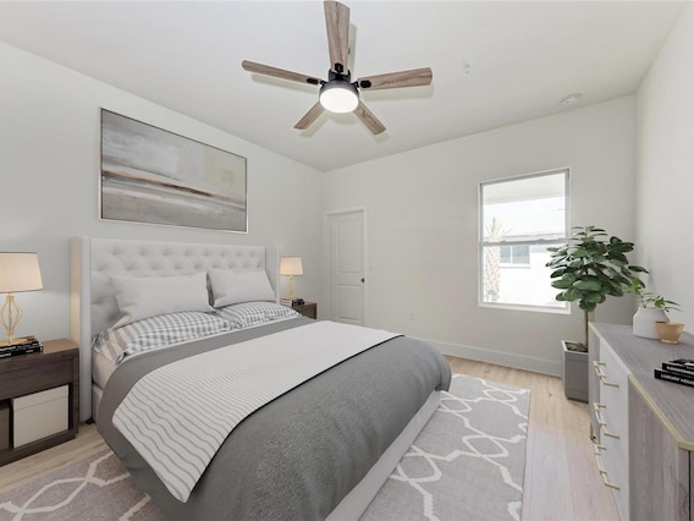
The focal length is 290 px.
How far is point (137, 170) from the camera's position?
2745 millimetres

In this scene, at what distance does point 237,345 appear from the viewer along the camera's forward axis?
203 cm

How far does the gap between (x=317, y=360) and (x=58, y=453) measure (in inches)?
72.5

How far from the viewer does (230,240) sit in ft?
11.6

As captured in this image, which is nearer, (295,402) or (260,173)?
(295,402)

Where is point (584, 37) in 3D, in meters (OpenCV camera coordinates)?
(1.63, -1.53, 1.95)

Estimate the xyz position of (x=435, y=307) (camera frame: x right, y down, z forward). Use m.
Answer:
(1.19, 0.63, 3.84)

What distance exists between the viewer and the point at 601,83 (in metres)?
2.47

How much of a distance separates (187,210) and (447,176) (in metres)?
3.10

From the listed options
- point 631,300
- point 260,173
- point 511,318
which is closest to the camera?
point 631,300

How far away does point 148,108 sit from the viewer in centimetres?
282

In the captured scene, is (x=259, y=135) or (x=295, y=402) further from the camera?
(x=259, y=135)

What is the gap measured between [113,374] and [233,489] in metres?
1.38

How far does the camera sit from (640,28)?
6.12 feet

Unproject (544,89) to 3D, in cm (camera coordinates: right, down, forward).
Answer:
(178, -154, 257)

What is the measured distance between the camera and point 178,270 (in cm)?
297

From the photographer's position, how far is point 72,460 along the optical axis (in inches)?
73.6

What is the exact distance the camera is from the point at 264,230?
3.94 m

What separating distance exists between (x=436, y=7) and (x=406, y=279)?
117 inches

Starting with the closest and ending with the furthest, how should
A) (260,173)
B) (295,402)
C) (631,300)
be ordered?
(295,402), (631,300), (260,173)

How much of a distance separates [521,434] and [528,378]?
1.17 meters

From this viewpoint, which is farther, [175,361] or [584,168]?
[584,168]

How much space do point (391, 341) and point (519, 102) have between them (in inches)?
102
